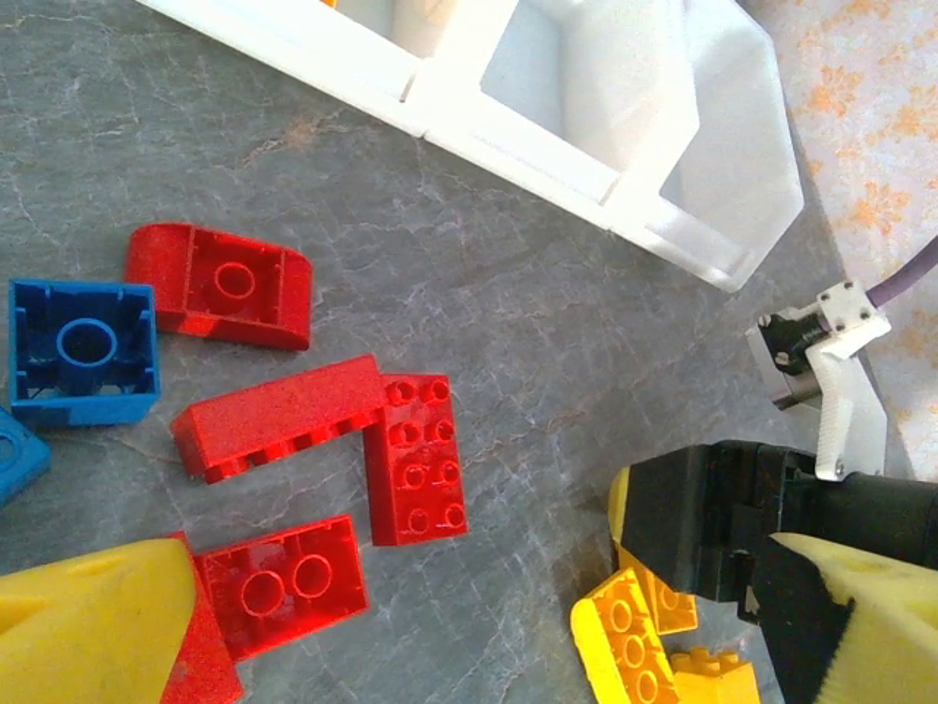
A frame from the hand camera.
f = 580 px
Which of the red lego at (x=223, y=286) or the yellow lego at (x=617, y=641) would a wiper moving downward from the image's top border reach sooner? Answer: the red lego
If they were exactly equal in size, which would fill more of the frame: the blue lego at (x=82, y=338) or the yellow lego at (x=617, y=641)? Answer: the blue lego
To guide a person at the camera from the blue lego at (x=82, y=338) to the yellow lego at (x=617, y=641), do I say go right or left? Answer: right
To place a cup beside the red lego at (x=223, y=286) on the side away from the yellow lego at (x=617, y=641), should it go left or right of the red lego at (x=223, y=286) in the image? Answer: left
In the picture, if the red lego at (x=223, y=286) slid a little to the right, would the sideways gap between the red lego at (x=223, y=286) and the blue lego at (x=82, y=338) widen? Answer: yes
Moving at the same steady speed straight from the camera, which could the gripper reach last, the yellow lego at (x=617, y=641) or the blue lego at (x=82, y=338)? Answer: the yellow lego
